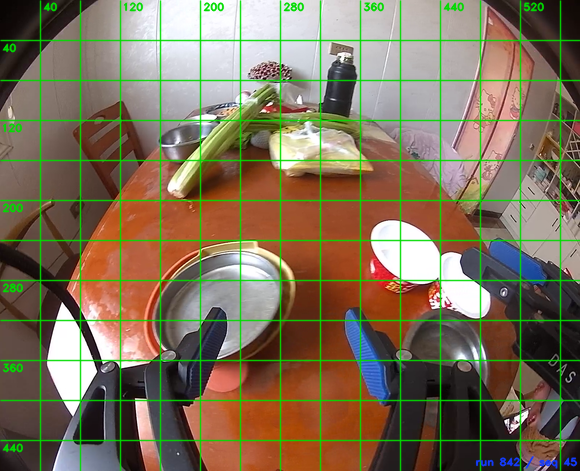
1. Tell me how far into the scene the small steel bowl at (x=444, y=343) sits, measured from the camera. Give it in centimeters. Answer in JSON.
{"value_cm": 22.2}
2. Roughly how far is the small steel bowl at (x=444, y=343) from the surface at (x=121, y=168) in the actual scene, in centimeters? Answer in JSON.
{"value_cm": 155.7}
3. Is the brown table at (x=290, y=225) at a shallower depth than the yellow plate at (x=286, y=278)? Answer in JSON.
{"value": false}
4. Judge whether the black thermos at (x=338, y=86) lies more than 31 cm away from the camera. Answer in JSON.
{"value": true}
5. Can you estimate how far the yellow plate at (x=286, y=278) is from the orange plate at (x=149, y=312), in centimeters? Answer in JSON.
{"value_cm": 15.6}
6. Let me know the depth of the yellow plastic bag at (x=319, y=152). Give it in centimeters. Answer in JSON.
{"value_cm": 41.5}
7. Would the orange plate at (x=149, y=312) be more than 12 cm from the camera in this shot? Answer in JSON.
{"value": true}
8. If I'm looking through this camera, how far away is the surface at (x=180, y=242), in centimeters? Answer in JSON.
{"value_cm": 30.9}
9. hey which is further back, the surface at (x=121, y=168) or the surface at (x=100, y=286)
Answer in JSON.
{"value": "surface at (x=121, y=168)"}
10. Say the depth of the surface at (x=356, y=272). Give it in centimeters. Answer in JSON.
{"value_cm": 29.8}
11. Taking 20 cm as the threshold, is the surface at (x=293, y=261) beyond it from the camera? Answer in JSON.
{"value": true}
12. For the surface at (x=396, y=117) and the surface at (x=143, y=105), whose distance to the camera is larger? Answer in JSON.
{"value": "surface at (x=396, y=117)"}
